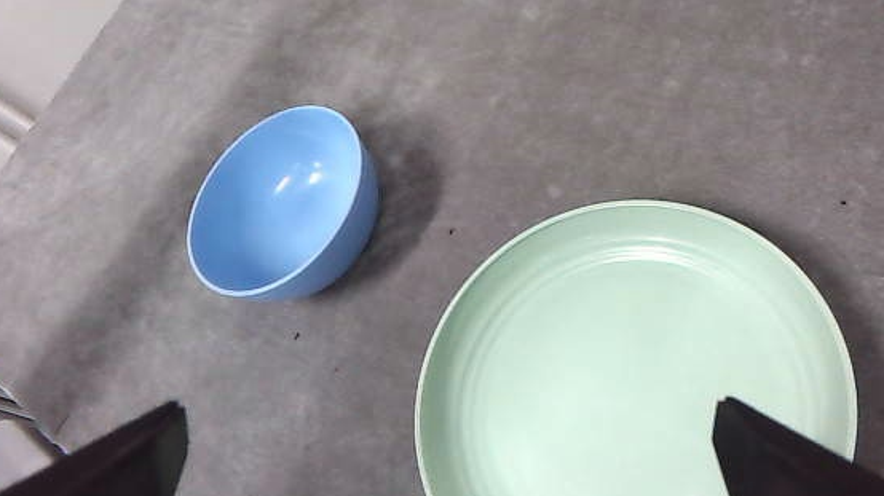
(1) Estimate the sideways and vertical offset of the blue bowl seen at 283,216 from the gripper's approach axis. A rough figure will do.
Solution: Left by 5 in; down by 4 in.
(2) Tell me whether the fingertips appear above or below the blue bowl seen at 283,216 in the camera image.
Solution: Below.
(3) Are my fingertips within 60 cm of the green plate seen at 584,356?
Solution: Yes.
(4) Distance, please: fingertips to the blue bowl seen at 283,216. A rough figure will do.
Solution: 16 in.
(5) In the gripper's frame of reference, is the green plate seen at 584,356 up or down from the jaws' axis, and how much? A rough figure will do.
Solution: Down by 4 in.
